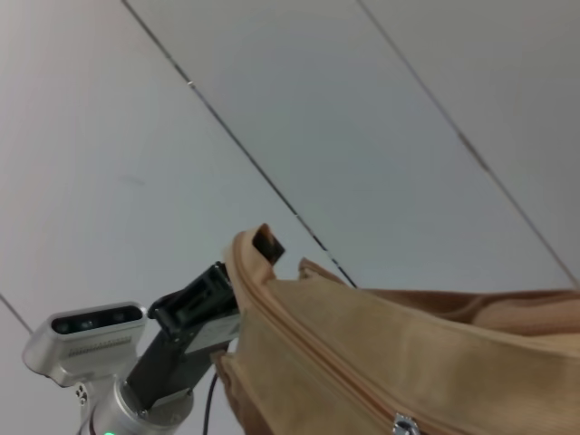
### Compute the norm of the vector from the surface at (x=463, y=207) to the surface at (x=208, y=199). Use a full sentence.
The distance of the surface at (x=463, y=207) from the surface at (x=208, y=199) is about 38.7 cm.

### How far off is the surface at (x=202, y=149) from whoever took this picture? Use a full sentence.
Relative to the camera, the surface at (x=202, y=149) sits at a depth of 88.0 cm.

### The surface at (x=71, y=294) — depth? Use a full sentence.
Seen from the camera, the surface at (x=71, y=294) lies at a depth of 78.0 cm.

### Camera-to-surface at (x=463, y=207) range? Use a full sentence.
The camera is separated from the surface at (x=463, y=207) by 78.6 cm.

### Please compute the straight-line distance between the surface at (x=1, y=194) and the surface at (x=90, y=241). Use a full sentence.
In the real scene, the surface at (x=1, y=194) and the surface at (x=90, y=241) are separated by 13.3 cm, point to point.

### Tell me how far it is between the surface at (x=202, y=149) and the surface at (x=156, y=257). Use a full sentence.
The direct distance between the surface at (x=202, y=149) and the surface at (x=156, y=257) works out to 18.7 cm.

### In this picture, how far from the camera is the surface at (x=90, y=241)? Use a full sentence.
The camera is separated from the surface at (x=90, y=241) by 80.0 cm.

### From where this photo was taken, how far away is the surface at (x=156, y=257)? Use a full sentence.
The image puts the surface at (x=156, y=257) at a depth of 82.8 cm.

